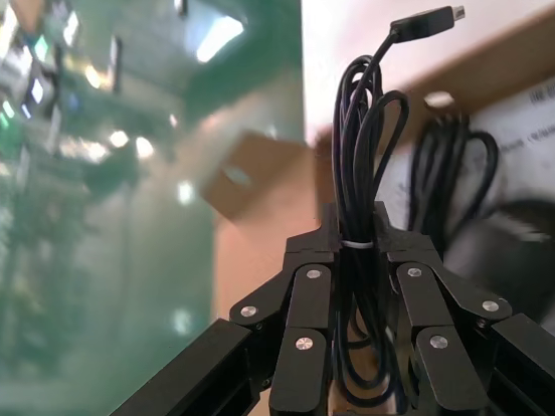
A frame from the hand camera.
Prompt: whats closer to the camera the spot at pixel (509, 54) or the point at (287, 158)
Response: spot at pixel (509, 54)

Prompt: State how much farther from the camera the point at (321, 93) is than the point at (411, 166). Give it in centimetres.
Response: 11.2

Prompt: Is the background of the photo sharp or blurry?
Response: Blurry

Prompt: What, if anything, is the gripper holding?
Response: It is holding a bundled black cable.

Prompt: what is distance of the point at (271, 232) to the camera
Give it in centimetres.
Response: 38.3

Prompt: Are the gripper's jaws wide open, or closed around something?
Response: Closed around something

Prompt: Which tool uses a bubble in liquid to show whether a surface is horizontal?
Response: A spirit level

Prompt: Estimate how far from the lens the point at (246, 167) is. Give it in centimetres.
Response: 38.4

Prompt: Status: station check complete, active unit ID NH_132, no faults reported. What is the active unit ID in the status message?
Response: NH_132

